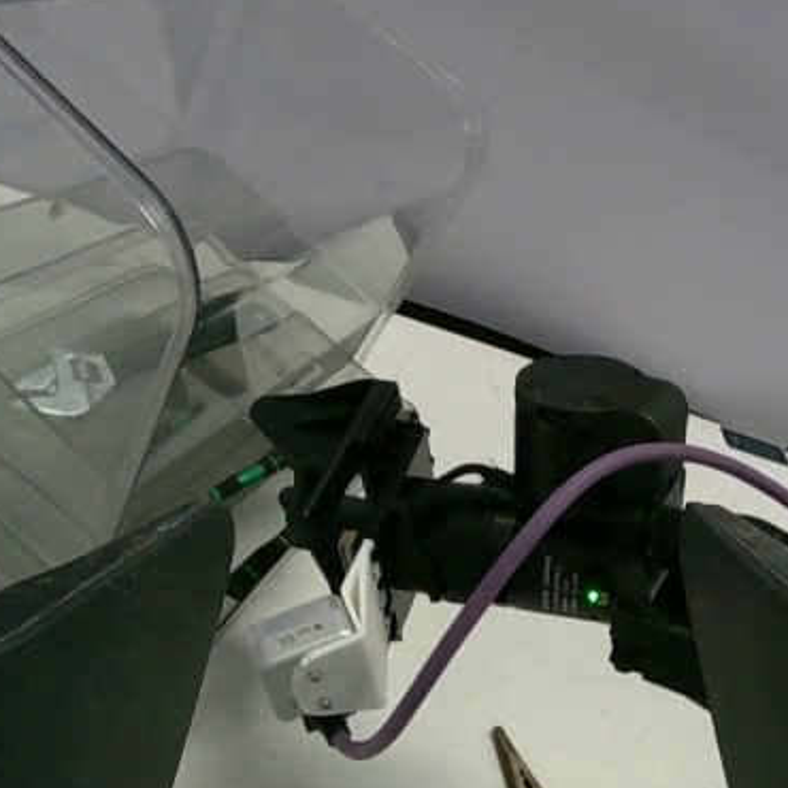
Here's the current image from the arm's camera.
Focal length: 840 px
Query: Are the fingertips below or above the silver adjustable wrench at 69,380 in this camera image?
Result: below
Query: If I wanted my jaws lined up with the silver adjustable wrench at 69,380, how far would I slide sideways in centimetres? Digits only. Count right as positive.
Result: -17.7
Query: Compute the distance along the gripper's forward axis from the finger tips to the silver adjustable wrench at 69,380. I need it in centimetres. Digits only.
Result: 16.4
